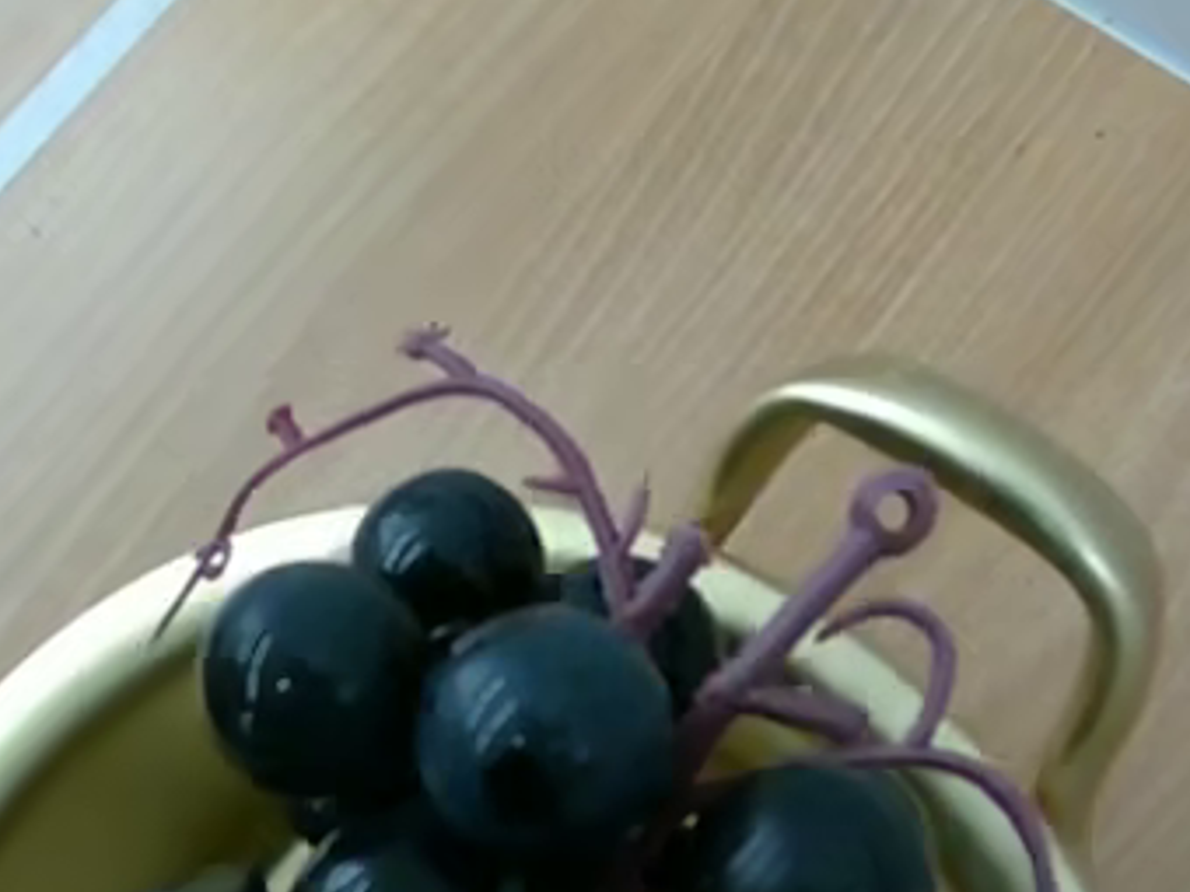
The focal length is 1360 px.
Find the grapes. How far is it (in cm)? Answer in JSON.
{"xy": [533, 736], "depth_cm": 10.8}
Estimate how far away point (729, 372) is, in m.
0.238
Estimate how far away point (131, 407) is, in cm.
26.4
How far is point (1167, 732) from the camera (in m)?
0.209
